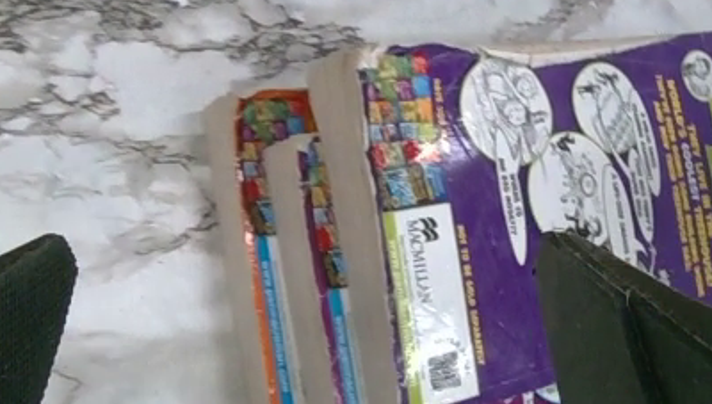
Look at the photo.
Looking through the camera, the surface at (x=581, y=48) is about 31.3 cm away.
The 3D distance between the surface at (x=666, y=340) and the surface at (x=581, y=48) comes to 23.8 cm.
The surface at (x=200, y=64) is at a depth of 32.1 cm.
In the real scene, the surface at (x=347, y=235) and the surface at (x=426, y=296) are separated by 3.4 cm, point to point.
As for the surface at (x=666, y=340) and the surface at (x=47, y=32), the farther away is the surface at (x=47, y=32).
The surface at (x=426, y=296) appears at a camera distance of 26.6 cm.
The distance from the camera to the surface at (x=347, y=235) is 27.1 cm.
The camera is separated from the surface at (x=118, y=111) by 30.2 cm.
